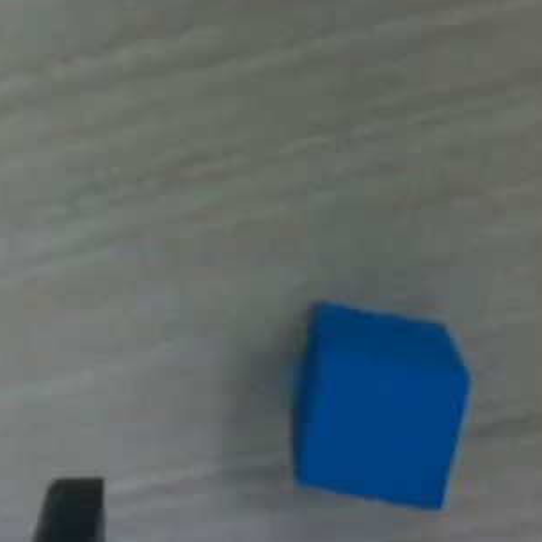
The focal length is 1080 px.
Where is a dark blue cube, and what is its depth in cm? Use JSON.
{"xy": [384, 381], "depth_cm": 18.4}
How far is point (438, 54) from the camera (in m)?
0.198
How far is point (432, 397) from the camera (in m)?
0.183
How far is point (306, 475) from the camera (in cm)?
18.7
